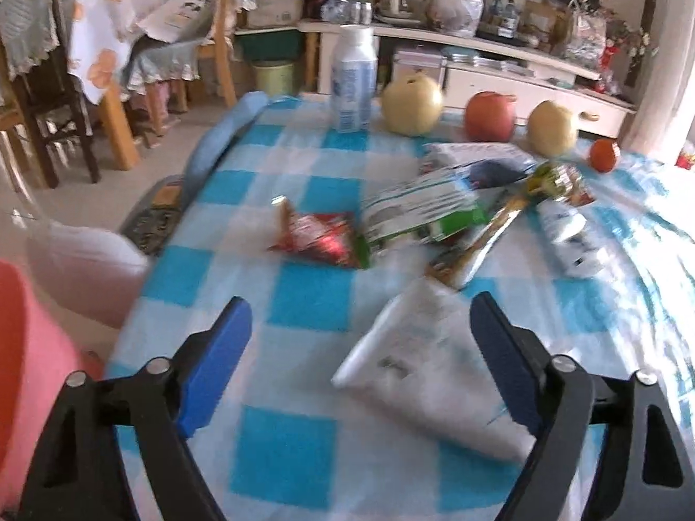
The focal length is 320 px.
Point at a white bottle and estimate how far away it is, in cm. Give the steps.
Location: (353, 78)
Opposite edges: (331, 77), (376, 81)
Span in pixels = √((376 − 331)² + (81 − 77)²) = 45 px
True span ≈ 5.3 cm
Depth = focal length × true span / span in pixels = 320 × 5.3 / 45 = 37.7 cm
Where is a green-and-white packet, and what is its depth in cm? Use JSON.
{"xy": [418, 212], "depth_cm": 23.7}
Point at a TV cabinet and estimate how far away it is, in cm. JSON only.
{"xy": [497, 77], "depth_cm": 126.4}
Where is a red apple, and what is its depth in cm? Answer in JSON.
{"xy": [489, 115], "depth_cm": 37.6}
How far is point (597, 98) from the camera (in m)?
1.257
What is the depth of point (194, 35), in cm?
105.9
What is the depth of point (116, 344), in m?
0.165
